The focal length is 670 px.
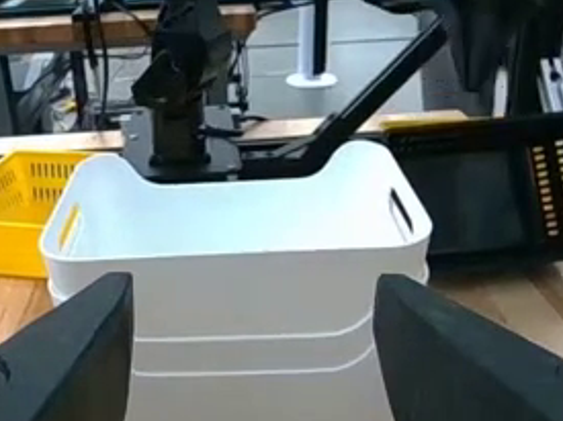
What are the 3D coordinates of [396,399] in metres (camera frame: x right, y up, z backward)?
(0.016, -0.028, -0.101)

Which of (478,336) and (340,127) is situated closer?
(478,336)

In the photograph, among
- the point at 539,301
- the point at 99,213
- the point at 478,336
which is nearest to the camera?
the point at 478,336

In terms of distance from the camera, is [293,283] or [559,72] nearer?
[293,283]

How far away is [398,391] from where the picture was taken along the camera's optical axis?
0.100 m

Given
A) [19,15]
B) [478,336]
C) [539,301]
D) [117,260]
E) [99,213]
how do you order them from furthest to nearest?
[19,15] > [539,301] > [99,213] > [117,260] > [478,336]

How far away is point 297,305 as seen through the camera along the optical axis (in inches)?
12.91

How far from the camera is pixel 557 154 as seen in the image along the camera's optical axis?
21.14 inches

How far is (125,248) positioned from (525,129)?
12.71 inches

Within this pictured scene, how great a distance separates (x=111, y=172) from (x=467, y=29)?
30.9 centimetres

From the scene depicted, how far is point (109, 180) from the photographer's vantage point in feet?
1.417

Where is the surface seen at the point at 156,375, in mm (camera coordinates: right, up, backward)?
(-66, -87, -347)

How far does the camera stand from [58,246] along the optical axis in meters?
0.340

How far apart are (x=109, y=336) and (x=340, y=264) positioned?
0.241 meters

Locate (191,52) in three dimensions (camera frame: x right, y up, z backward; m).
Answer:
(-0.088, 0.153, -0.629)

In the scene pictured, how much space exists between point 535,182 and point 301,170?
244 mm

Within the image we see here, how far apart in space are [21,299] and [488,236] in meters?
0.365

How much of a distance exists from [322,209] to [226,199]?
0.064m

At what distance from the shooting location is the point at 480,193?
533mm

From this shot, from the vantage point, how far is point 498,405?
0.075 meters

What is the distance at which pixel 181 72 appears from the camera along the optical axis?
2.107 feet

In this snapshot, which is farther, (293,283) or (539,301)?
(539,301)

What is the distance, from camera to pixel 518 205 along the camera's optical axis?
53.0cm
